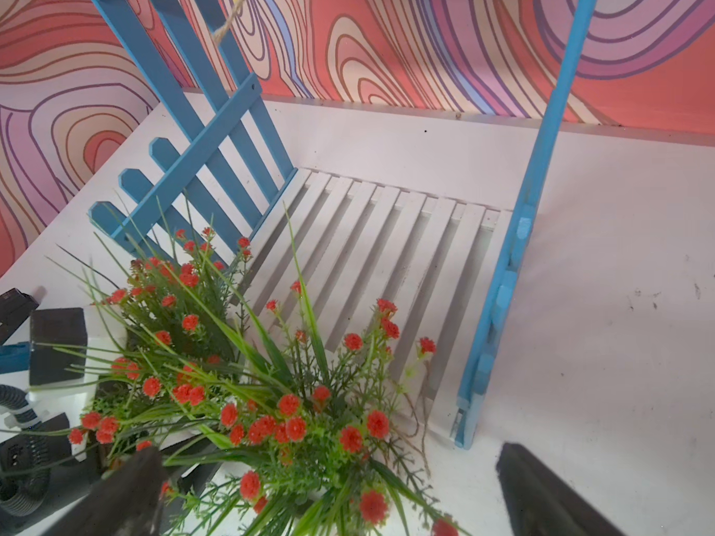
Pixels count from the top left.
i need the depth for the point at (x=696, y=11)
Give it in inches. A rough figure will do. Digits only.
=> 13
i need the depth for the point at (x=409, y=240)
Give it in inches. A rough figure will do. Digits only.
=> 16
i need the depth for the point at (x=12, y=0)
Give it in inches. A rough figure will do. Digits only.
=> 19
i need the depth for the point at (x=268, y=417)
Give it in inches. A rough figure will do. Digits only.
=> 7
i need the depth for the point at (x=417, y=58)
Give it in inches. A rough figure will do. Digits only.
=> 19
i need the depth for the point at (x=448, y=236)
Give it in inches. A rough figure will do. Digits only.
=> 15
